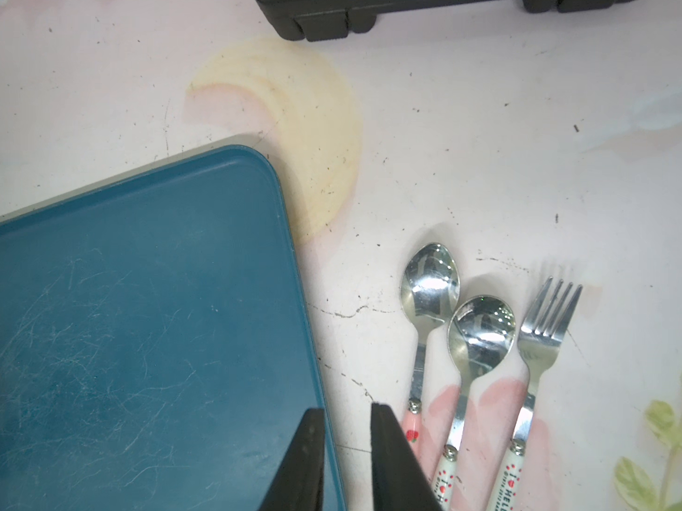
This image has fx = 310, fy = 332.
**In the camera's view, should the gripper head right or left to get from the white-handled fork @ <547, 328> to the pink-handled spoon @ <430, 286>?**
Left

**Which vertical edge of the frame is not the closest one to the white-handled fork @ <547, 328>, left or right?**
Left

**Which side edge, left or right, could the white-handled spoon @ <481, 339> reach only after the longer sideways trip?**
Left

